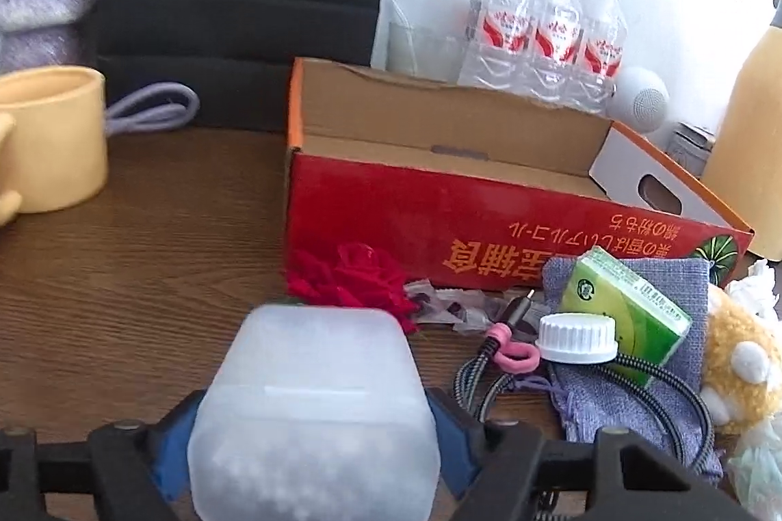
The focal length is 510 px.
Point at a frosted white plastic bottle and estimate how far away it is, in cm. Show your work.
Pixel: (315, 418)
Opposite edges: (194, 422), (436, 422)
Span in pixels = 436 - 194 = 242 px
Physical span ~ 5.5 cm
Depth = focal length * physical span / span in pixels = 510 * 5.5 / 242 = 11.6 cm
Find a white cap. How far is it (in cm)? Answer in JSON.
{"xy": [575, 340], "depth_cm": 20.7}
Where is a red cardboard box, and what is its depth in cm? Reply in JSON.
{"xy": [492, 227], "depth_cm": 25.9}
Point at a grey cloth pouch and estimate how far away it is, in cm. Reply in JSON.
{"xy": [597, 403], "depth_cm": 20.8}
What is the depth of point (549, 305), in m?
0.27
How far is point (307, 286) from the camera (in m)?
0.23
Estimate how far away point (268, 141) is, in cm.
43.7
